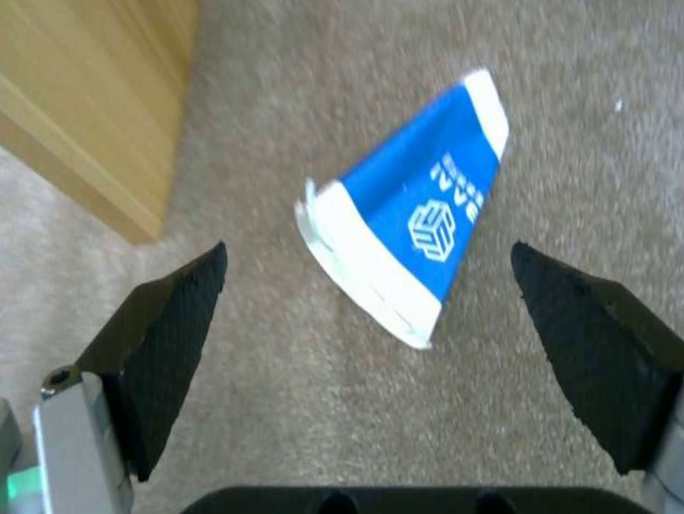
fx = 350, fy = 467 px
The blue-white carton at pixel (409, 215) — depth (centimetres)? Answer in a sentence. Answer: In camera coordinates, the blue-white carton at pixel (409, 215) has a depth of 22.2 cm.
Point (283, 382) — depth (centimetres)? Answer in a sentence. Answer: In camera coordinates, point (283, 382) has a depth of 22.3 cm.
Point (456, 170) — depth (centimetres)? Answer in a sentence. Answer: In camera coordinates, point (456, 170) has a depth of 22.9 cm.
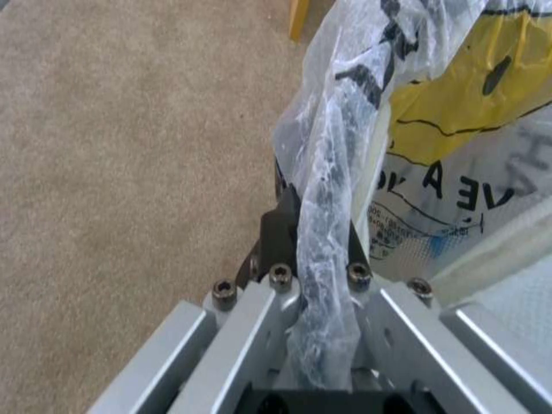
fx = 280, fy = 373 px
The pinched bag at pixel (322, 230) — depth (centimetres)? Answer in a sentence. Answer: In camera coordinates, the pinched bag at pixel (322, 230) has a depth of 11.0 cm.
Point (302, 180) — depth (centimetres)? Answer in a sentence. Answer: In camera coordinates, point (302, 180) has a depth of 13.6 cm.
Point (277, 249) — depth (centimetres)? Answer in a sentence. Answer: In camera coordinates, point (277, 249) has a depth of 11.4 cm.
